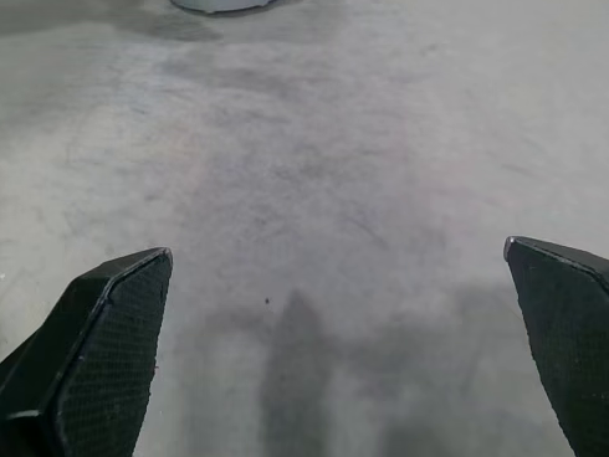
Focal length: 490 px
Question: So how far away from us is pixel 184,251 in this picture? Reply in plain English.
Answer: Measured from the camera, pixel 184,251 is 0.180 meters away.

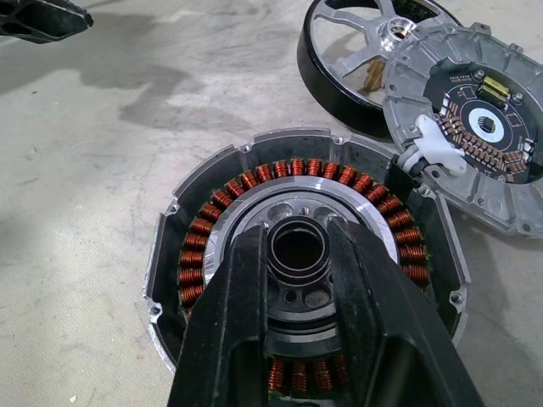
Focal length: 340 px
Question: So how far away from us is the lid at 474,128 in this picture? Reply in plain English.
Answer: Measured from the camera, the lid at 474,128 is 0.129 meters away.

